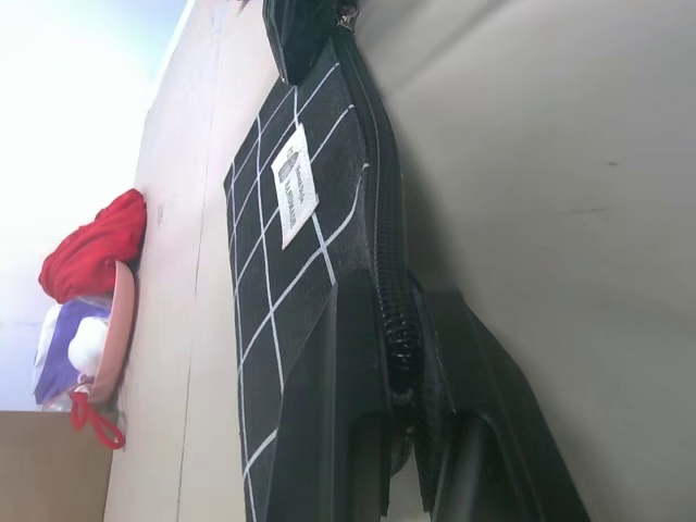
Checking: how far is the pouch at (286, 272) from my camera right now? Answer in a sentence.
Its depth is about 15 cm.
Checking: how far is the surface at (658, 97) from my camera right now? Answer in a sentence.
Its depth is about 9 cm.
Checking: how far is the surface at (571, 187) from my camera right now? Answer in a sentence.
Its depth is about 9 cm.
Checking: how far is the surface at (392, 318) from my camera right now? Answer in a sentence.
Its depth is about 8 cm.
